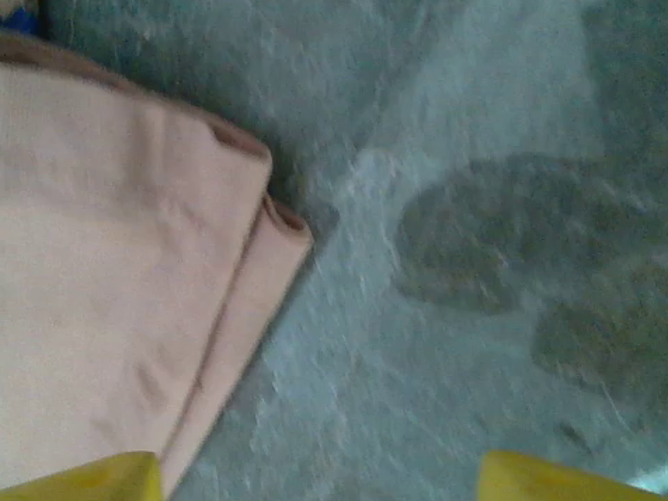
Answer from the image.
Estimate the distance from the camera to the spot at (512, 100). Maybe 0.10 metres.
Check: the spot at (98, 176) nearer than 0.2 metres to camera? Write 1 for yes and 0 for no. 1
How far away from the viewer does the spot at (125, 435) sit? Looks like 0.16 metres.
